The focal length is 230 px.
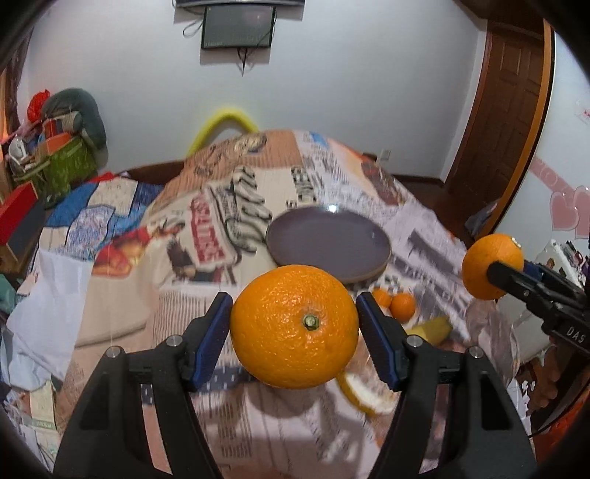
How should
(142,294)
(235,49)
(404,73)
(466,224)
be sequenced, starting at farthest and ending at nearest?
1. (466,224)
2. (404,73)
3. (235,49)
4. (142,294)

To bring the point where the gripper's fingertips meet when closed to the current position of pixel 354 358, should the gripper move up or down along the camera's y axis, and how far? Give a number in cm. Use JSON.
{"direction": "down", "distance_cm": 7.5}

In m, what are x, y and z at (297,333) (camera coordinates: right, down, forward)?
(0.001, 0.039, 0.087)

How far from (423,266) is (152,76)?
1564 millimetres

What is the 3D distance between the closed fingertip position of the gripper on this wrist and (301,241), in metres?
0.229

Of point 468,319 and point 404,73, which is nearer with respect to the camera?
point 468,319

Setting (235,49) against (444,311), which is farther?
(235,49)

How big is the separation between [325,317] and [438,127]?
2285 mm

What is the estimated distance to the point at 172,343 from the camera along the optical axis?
0.069 m

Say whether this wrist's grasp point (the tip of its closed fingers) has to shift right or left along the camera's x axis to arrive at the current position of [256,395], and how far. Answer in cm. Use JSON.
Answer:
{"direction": "left", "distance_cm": 3.6}

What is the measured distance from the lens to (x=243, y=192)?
0.439 meters

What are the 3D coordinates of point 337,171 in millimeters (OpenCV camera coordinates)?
(115, -180, 593)

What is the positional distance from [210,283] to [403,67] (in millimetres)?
1861

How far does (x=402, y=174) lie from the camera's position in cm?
192.8

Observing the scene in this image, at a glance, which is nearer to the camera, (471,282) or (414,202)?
(471,282)

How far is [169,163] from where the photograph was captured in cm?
75.1

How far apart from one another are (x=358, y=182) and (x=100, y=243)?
782 millimetres

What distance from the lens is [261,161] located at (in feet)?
1.762

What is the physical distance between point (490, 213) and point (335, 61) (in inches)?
61.36

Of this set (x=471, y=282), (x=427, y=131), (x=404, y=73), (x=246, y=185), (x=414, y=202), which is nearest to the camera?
(x=471, y=282)

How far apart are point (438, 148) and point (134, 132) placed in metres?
2.576

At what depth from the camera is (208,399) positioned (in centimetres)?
15.8

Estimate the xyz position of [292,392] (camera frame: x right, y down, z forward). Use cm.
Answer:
(-0.3, 14.7, 17.9)

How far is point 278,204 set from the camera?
44.4 centimetres

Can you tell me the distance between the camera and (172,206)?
1.486 ft

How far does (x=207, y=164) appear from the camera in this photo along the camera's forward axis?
1.871 feet

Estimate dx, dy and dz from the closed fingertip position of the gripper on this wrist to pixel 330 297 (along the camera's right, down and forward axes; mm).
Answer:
(16, -7, -30)
